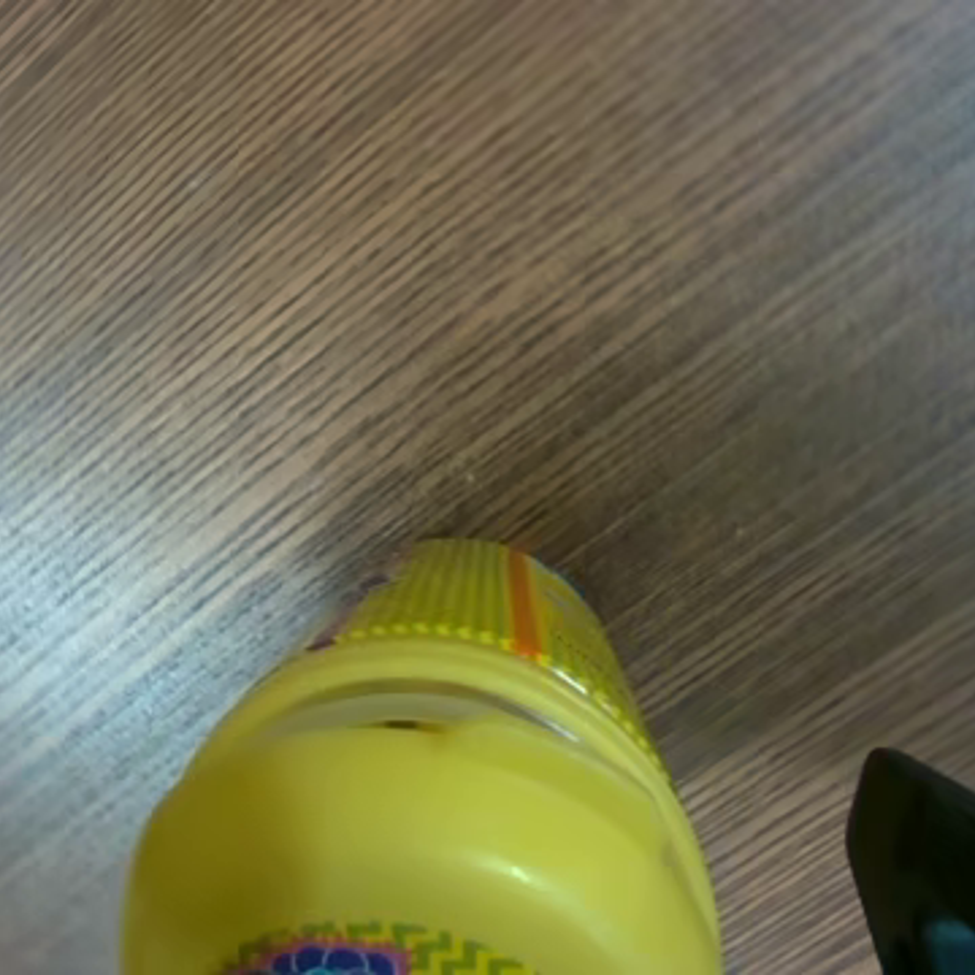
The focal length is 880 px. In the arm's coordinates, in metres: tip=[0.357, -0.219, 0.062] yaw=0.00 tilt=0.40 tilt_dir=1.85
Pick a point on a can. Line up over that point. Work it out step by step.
Can: at (421, 821)
Where the gripper would land: (403, 800)
Gap right in the picture ≈ 0.005 m
Gap up in the picture ≈ 0.009 m, after correcting for the viewing angle (in raw pixels, the point is below the landing spot)
Picture right, in the arm's axes = (cos(yaw), sin(yaw)) = (cos(0.00), sin(0.00)) = (1.000, 0.000)
Picture up, in the arm's axes = (-sin(yaw), cos(yaw)) = (0.000, 1.000)
Move = gap right · picture right + gap up · picture up = 0.005 · (1.000, 0.000) + 0.009 · (0.000, 1.000) = (0.005, 0.009) m
Target = tip + move = (0.357, -0.219) + (0.005, 0.009) = (0.362, -0.210) m
Distance to move = √(0.005² + 0.009²) = 0.010 m
Lined up already (within 0.02 m)? 0.010 < 0.02, so yes
